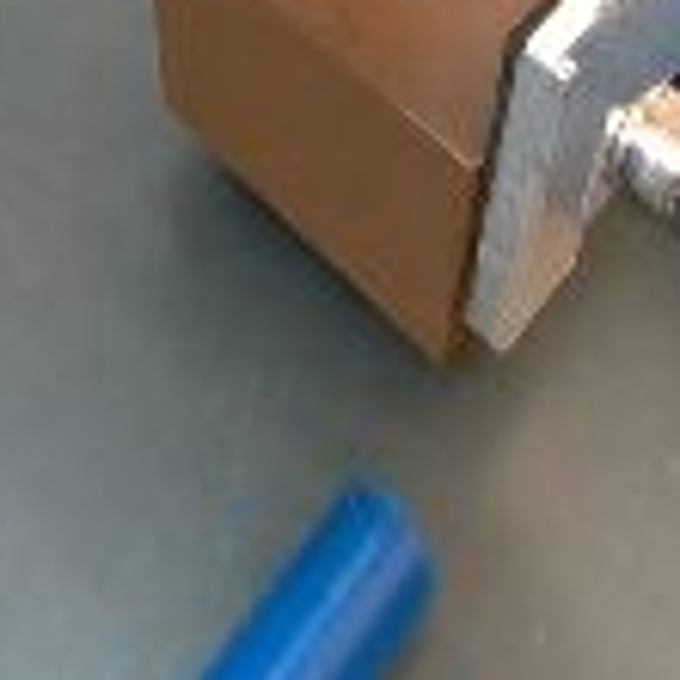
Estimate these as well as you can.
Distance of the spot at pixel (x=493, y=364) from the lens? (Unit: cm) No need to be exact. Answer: Approx. 15 cm
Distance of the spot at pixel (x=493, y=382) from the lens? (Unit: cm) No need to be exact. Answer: Approx. 15 cm
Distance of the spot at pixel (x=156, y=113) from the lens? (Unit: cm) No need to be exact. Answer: Approx. 17 cm
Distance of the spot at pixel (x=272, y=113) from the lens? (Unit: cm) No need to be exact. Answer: Approx. 15 cm
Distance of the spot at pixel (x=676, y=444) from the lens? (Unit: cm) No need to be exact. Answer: Approx. 15 cm
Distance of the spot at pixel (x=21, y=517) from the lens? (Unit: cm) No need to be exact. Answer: Approx. 13 cm
